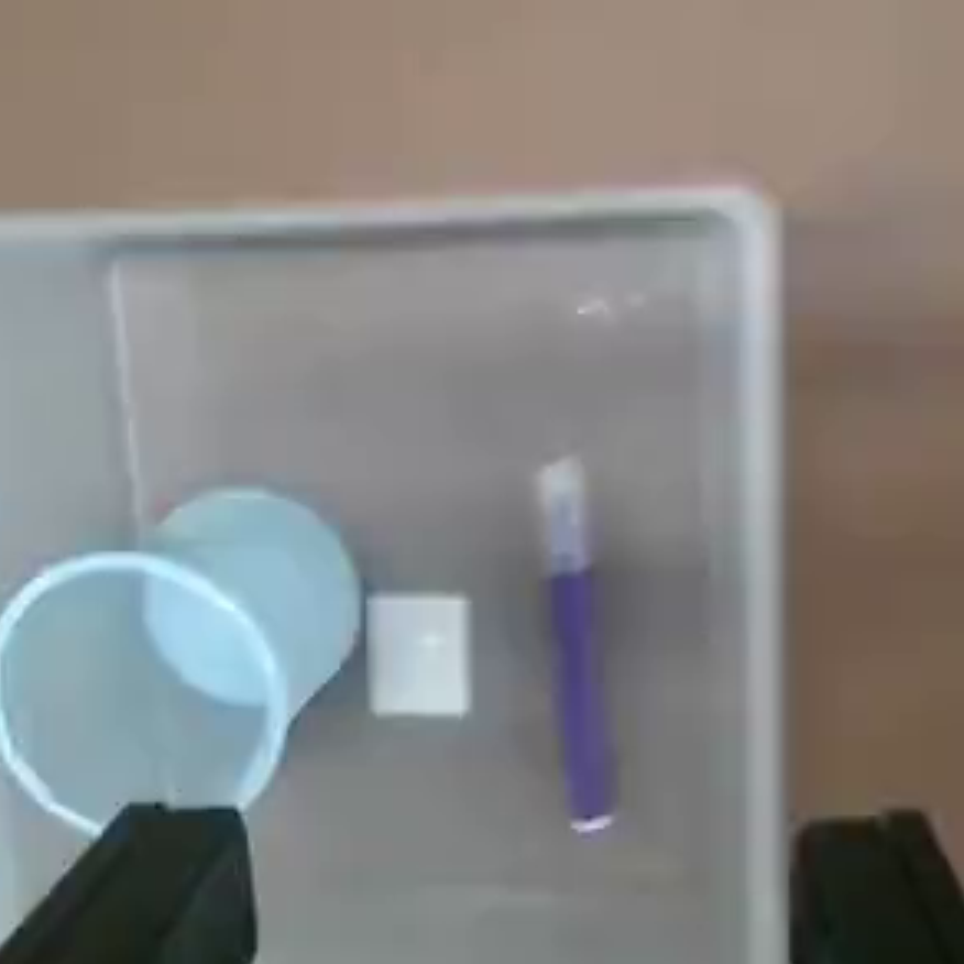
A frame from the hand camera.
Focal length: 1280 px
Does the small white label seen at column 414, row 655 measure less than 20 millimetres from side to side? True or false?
False.

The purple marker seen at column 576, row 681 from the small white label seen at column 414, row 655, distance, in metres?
Roughly 0.059 metres.

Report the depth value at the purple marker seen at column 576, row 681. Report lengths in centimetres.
Roughly 45.8 centimetres.

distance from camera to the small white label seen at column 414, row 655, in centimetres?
Roughly 46.3 centimetres.

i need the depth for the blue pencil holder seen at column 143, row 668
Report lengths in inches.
Roughly 18.5 inches.

